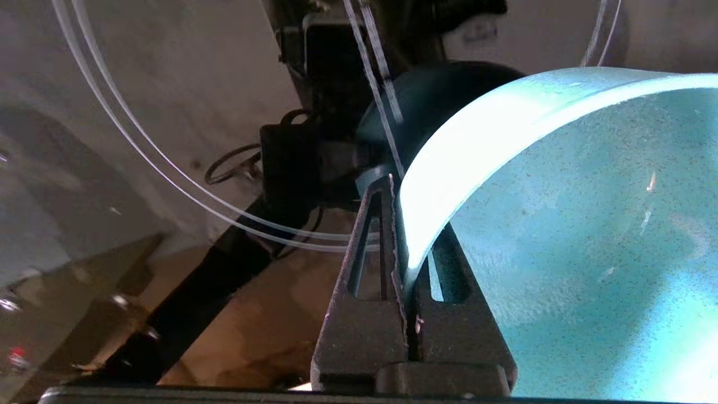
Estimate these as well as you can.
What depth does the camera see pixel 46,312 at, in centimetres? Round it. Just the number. 17
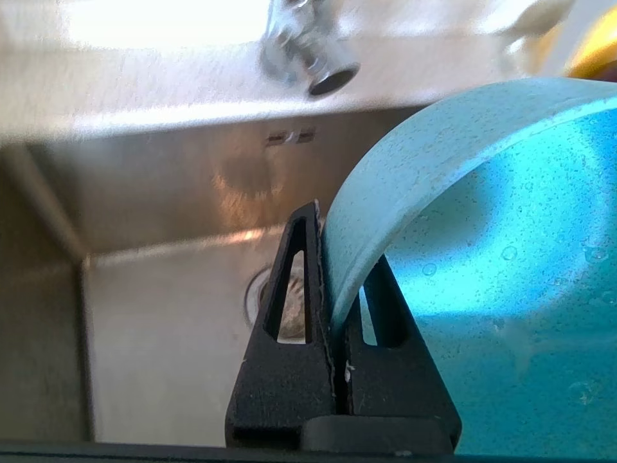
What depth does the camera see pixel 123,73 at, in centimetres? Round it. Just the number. 37
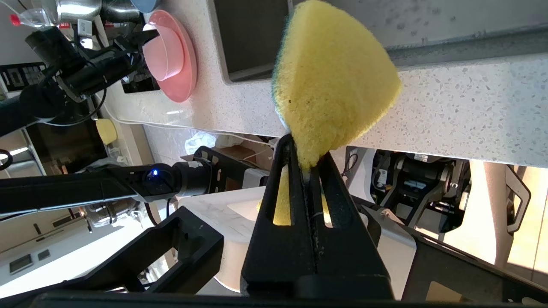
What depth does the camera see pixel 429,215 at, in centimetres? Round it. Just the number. 105
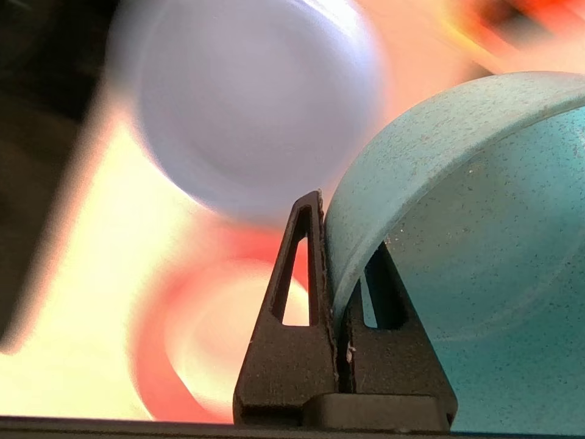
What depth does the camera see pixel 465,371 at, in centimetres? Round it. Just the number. 18
